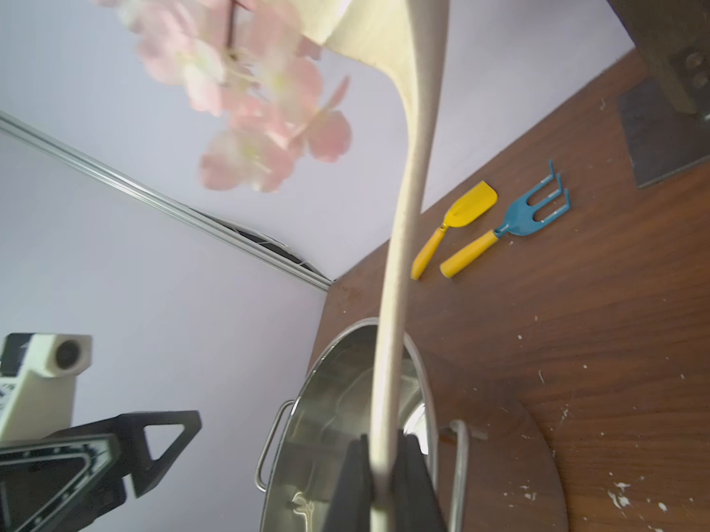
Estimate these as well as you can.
Prompt: Which is closer: pixel (708, 112), pixel (500, 74)?
A) pixel (708, 112)
B) pixel (500, 74)
Response: A

Prompt: What distance is pixel (508, 87) from the camera at?
A) 19.7 inches
B) 33.5 inches
Response: A

Prompt: Along the viewing direction, how far away is pixel (664, 67)?
A) 24.0 inches
B) 11.0 inches
Response: B

